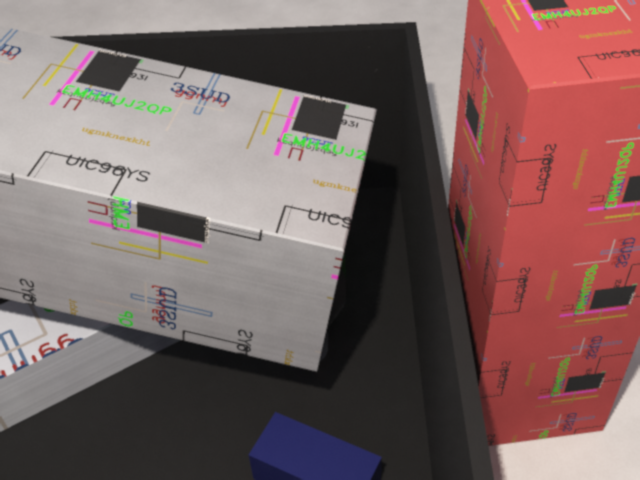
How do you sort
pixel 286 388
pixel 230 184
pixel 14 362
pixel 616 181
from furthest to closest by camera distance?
pixel 286 388, pixel 14 362, pixel 230 184, pixel 616 181

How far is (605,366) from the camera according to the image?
1.181 feet

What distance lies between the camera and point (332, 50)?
456 millimetres

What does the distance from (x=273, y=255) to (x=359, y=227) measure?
18.8 cm

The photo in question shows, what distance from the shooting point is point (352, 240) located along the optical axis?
0.497 meters

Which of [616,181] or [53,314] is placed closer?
[616,181]

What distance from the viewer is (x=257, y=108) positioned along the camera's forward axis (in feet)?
1.220

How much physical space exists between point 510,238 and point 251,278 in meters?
0.107

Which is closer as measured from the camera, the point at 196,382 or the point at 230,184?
the point at 230,184

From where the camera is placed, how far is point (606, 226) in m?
0.295

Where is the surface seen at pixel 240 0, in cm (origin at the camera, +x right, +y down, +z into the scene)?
(-7.0, -21.1, 71.5)

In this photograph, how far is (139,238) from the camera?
329 mm

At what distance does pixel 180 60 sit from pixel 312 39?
0.076 meters

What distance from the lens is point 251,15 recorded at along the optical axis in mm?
696

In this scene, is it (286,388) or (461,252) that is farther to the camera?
(286,388)

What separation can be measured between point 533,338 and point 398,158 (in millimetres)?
201

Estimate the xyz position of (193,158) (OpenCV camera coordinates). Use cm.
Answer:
(-5.3, -3.4, 34.0)

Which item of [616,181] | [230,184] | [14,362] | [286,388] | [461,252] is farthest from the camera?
[286,388]

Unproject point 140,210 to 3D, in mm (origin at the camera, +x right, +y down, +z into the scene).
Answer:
(-71, -12, 319)

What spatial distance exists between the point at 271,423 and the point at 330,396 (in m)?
0.046

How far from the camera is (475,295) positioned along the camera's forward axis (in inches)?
13.57

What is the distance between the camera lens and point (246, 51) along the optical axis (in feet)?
1.496

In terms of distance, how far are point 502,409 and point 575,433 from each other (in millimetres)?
51
